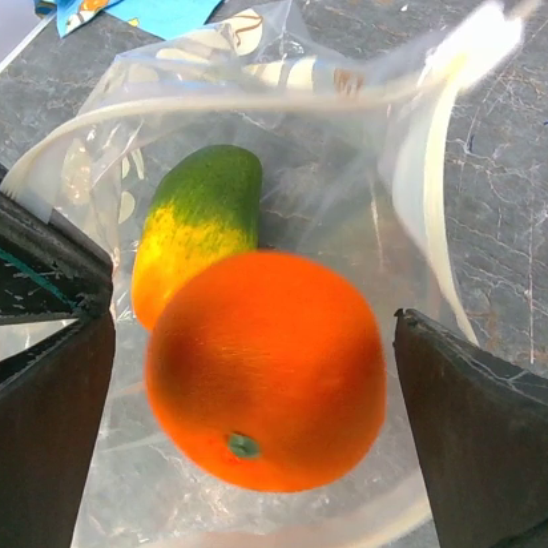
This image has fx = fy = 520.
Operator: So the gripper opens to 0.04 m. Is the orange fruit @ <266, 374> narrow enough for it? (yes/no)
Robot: no
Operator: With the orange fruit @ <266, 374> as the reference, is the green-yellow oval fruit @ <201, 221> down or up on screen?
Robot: up
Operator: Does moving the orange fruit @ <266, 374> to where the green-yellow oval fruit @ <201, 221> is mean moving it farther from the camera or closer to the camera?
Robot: farther
